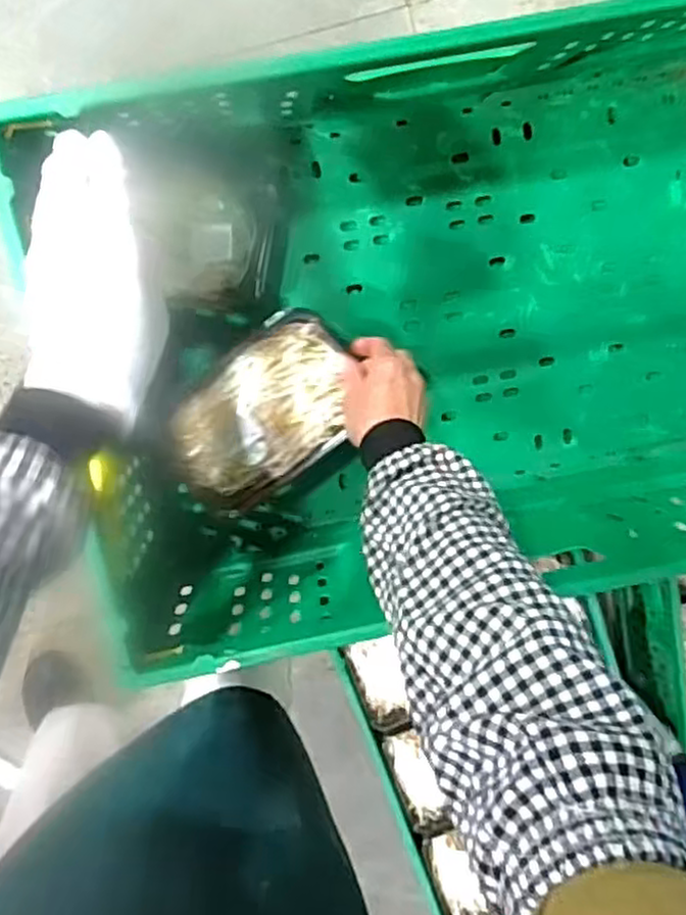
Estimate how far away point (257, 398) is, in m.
0.629
